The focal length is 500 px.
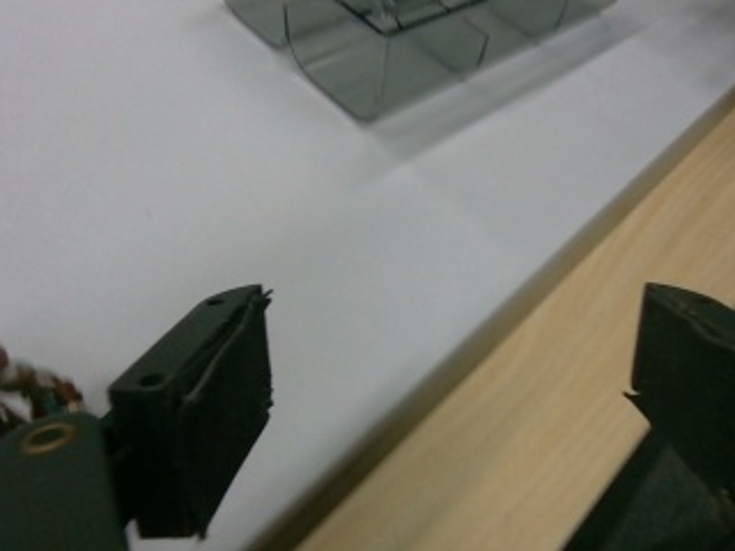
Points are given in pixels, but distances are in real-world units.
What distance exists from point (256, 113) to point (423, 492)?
15.7 cm

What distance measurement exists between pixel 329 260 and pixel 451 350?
0.050 metres

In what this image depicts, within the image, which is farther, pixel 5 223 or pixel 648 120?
pixel 648 120

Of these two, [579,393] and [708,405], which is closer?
[708,405]

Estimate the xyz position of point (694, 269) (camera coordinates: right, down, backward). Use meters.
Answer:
(0.144, -0.003, -0.206)

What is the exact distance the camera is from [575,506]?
0.492 feet

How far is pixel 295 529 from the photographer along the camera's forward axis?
0.134 meters

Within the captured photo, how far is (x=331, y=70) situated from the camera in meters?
0.215

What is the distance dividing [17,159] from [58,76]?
47mm

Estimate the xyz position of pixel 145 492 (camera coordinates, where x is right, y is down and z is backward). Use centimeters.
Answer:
(-2.9, 2.8, -6.7)

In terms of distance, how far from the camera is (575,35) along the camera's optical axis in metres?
0.272

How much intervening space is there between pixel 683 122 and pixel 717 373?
217mm

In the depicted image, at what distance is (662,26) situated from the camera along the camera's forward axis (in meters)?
0.294

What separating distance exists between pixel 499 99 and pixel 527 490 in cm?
16.8

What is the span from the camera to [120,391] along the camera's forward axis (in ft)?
0.210

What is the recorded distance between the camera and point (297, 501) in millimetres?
129

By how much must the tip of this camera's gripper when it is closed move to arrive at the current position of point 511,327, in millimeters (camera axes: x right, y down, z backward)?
(32, 12, -67)

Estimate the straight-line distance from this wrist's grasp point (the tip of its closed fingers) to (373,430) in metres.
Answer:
0.051

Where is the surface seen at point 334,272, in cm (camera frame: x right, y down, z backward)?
(-1.1, -0.1, -16.7)

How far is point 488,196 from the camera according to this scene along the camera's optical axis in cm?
19.2

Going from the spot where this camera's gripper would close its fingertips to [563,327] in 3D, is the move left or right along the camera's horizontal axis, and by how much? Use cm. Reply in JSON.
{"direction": "right", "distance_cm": 5.5}

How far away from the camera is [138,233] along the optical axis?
0.169 metres

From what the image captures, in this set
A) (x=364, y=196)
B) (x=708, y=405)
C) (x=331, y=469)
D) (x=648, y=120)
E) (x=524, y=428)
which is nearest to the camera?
(x=708, y=405)

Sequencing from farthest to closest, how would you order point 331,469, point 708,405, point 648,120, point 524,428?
point 648,120, point 524,428, point 331,469, point 708,405

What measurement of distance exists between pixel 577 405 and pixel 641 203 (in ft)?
0.373

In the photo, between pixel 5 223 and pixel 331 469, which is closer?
pixel 331 469

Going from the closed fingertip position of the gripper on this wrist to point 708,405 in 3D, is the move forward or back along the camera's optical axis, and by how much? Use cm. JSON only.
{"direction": "back", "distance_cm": 4.1}
